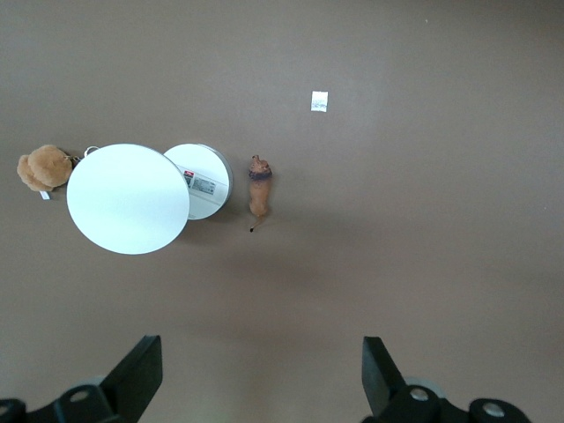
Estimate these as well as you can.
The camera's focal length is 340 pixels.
Q: What's the z-distance of the tan toy at pixel x=46, y=169 from the camera in millimeters?
A: 514
Q: How wide is the tan toy at pixel x=46, y=169 from the gripper's point of view in millimeters?
A: 79
